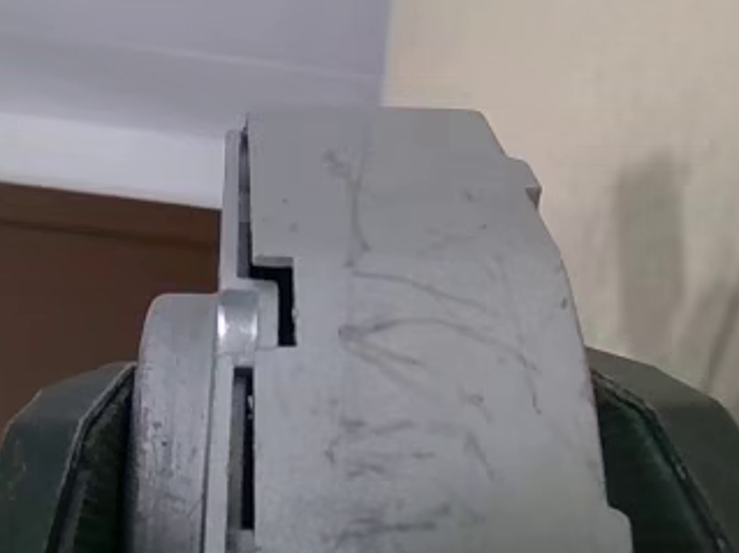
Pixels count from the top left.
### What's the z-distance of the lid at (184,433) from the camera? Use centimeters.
8.0 centimeters

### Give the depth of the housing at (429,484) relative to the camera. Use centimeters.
7.0 centimeters

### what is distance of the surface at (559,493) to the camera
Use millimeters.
70 millimeters

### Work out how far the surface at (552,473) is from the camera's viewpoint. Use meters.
0.071 meters

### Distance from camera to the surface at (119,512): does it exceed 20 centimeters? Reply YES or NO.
NO

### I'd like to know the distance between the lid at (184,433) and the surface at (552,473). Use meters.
0.031 meters

